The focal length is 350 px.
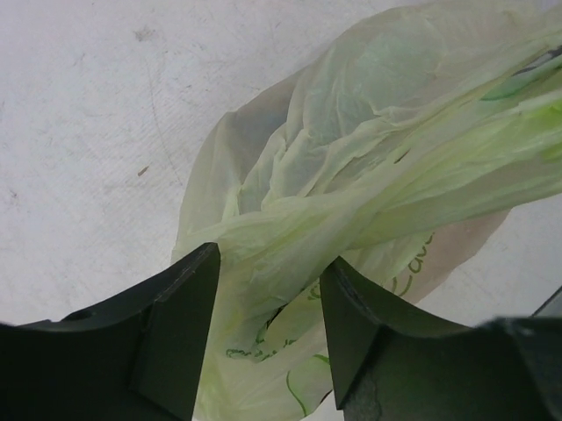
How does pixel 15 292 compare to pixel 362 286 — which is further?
pixel 15 292

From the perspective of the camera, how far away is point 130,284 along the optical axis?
31.8 cm

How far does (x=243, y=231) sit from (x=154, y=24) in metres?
0.27

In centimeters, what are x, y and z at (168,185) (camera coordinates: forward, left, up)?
(32.0, 10.3, 2.7)

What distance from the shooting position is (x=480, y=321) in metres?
0.31

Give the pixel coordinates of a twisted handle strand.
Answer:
(369, 206)

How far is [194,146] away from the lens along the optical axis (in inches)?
12.62

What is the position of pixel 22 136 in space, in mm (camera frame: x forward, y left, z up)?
(322, 242, 74)

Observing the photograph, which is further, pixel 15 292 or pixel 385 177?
pixel 15 292

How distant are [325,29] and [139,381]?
0.34 meters

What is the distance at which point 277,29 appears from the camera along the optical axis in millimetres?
322

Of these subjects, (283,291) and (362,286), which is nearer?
(362,286)

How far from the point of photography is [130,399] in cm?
6.8

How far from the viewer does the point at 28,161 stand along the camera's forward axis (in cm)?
32.1

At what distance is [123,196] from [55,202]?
0.06m

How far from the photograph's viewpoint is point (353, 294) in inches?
3.59

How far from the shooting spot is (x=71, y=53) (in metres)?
0.32

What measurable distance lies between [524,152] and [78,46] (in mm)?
369
